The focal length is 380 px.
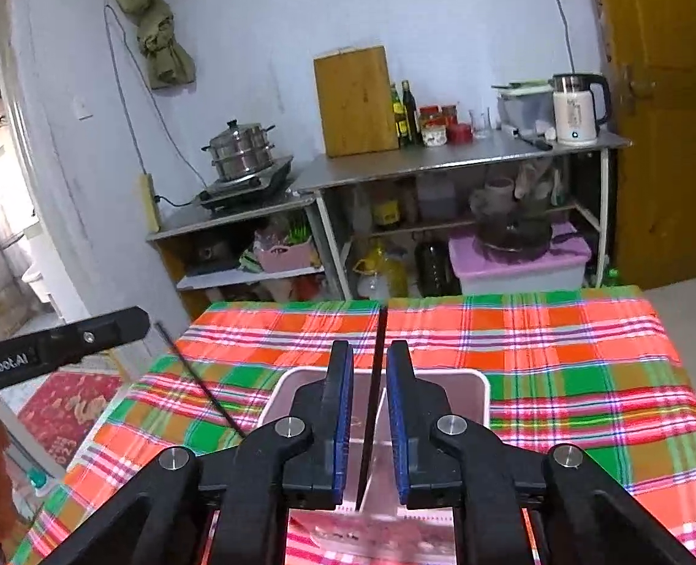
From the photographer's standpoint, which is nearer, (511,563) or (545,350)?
(511,563)

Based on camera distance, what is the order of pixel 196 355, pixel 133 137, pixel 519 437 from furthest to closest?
1. pixel 133 137
2. pixel 196 355
3. pixel 519 437

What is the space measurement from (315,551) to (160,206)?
154.3cm

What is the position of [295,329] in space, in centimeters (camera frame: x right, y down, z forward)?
(-8.2, 7.3, 58.8)

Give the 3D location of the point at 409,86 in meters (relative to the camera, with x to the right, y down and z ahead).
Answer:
(0.252, -0.815, 1.408)

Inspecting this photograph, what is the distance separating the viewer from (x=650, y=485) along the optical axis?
0.689 feet

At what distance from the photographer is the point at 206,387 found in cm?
48.7

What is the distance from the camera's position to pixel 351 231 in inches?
63.83

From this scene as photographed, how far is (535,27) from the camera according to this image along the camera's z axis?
1.17m

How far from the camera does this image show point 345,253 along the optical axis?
149.9 cm

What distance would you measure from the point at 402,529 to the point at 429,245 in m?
1.53

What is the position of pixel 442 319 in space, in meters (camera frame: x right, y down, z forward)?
(0.131, 0.052, 0.515)

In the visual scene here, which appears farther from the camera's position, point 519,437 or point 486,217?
point 486,217

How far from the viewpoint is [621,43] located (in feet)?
2.82

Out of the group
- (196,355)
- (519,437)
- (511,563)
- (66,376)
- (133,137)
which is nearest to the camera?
(511,563)

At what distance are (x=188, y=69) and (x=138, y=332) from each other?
1746mm

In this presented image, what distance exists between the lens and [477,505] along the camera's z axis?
55 millimetres

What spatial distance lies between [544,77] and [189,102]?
1649mm

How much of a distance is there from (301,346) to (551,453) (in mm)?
495

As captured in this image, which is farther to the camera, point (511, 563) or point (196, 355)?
point (196, 355)

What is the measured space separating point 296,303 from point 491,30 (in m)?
1.39

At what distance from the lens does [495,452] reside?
0.228 feet

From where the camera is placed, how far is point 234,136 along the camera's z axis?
52.08 inches
